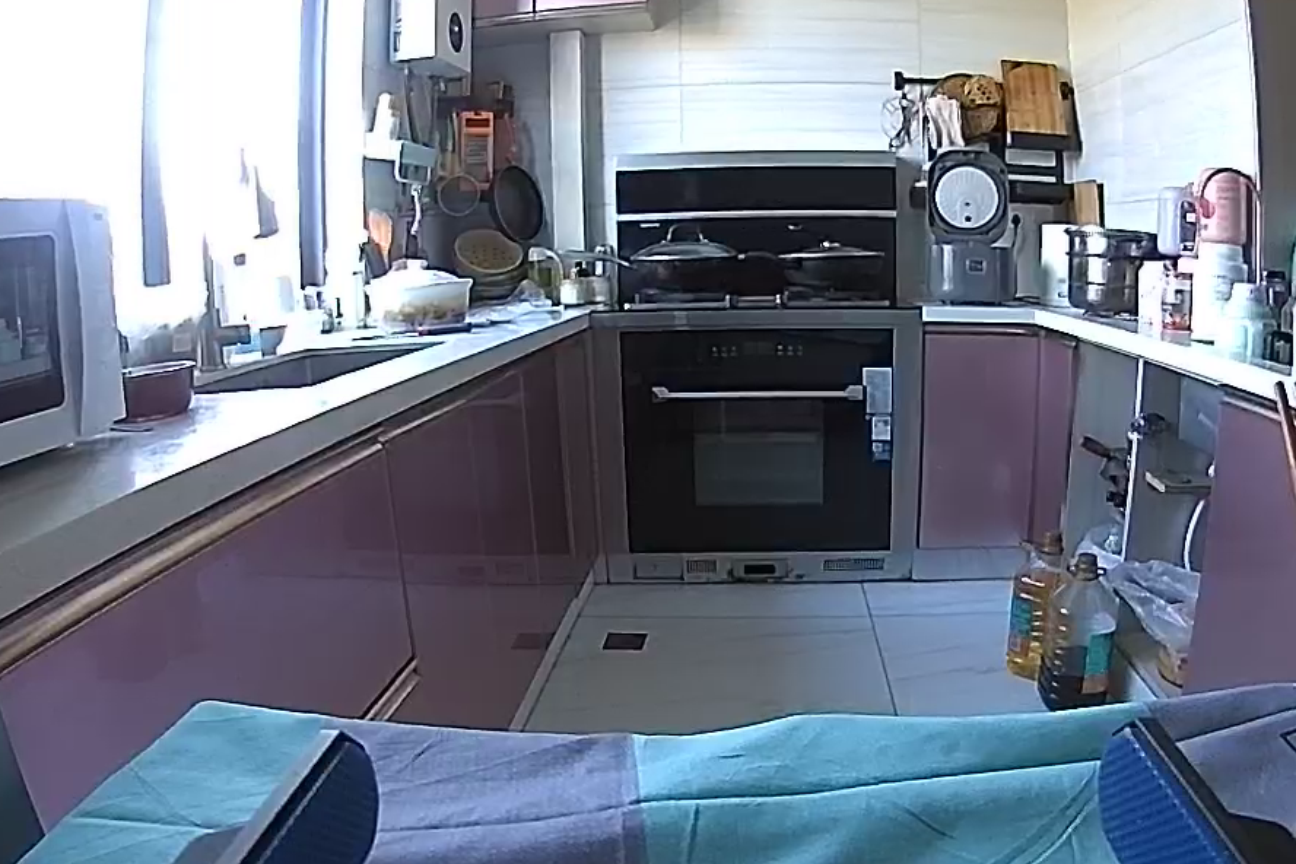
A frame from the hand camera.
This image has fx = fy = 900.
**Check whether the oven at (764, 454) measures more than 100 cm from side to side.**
Nope.

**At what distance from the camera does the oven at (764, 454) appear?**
I'd estimate 246 cm.

